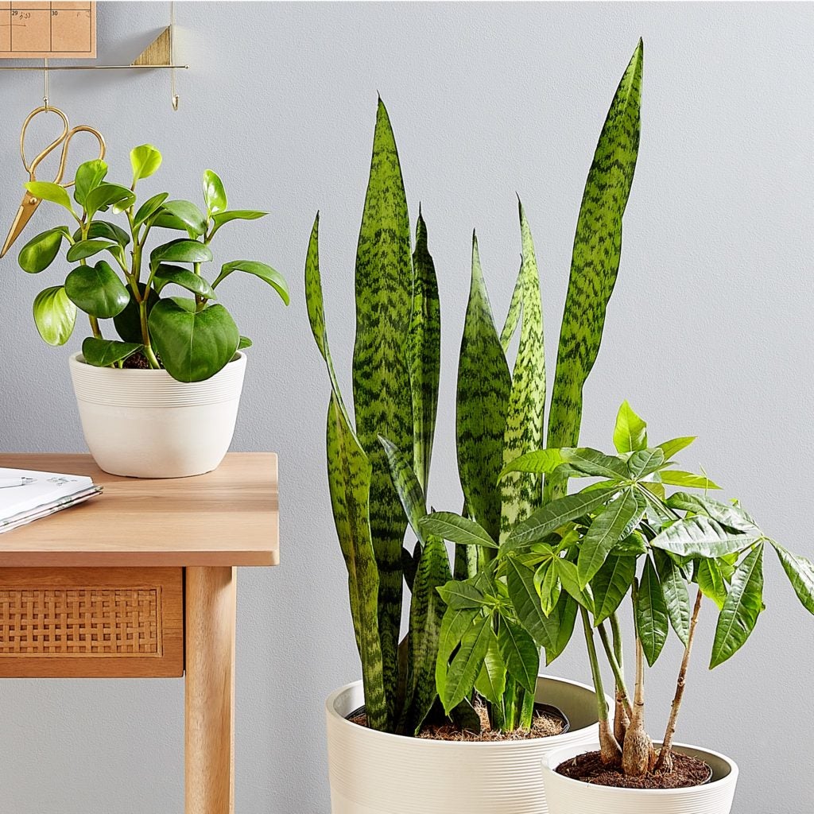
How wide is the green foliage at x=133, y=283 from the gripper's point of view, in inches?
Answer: The green foliage at x=133, y=283 is approximately 9.8 in in width.
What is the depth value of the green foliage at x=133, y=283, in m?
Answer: The green foliage at x=133, y=283 sits 1.408 m from the camera.
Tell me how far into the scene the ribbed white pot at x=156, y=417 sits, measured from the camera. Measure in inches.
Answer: From the viewpoint of this photo, the ribbed white pot at x=156, y=417 is 55.0 in away.
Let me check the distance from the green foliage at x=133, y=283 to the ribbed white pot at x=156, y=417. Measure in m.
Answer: The real-world distance between the green foliage at x=133, y=283 and the ribbed white pot at x=156, y=417 is approximately 0.129 m.
